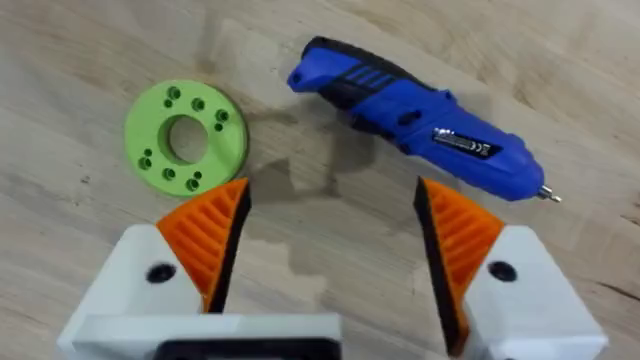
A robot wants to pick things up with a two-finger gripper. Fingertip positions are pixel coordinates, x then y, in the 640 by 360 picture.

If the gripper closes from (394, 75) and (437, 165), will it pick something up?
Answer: No

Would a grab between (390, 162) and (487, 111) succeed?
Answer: Yes

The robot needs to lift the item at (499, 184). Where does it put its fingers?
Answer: [[393, 166], [439, 74]]

